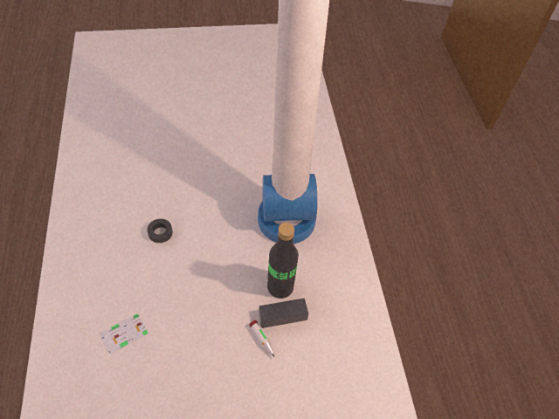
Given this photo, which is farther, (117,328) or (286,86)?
(117,328)

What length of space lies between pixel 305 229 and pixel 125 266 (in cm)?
42.0

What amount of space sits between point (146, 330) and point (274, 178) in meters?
0.42

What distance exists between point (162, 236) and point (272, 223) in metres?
0.26

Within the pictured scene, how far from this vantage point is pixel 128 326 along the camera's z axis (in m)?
1.12

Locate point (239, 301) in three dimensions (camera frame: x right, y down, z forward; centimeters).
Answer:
(-8.7, 20.2, 117.1)

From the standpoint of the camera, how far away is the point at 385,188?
2531 millimetres

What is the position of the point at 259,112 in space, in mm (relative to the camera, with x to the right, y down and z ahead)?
(-56, -278, 1522)

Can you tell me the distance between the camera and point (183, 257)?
4.037ft

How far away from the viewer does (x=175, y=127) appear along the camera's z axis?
4.829ft

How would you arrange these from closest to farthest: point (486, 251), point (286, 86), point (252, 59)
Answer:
point (286, 86) < point (252, 59) < point (486, 251)

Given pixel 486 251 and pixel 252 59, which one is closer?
pixel 252 59

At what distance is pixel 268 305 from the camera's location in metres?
1.13

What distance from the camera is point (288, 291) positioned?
1.17m

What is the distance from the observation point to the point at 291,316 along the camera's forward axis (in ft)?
3.67

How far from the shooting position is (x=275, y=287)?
1.15m

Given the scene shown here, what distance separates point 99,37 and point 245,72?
0.49 metres

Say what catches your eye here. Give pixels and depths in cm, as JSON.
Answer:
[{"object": "marker", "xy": [261, 336], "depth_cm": 110.6}, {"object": "card", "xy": [123, 333], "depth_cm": 111.4}, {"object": "bottle", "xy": [282, 264], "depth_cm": 106.4}]
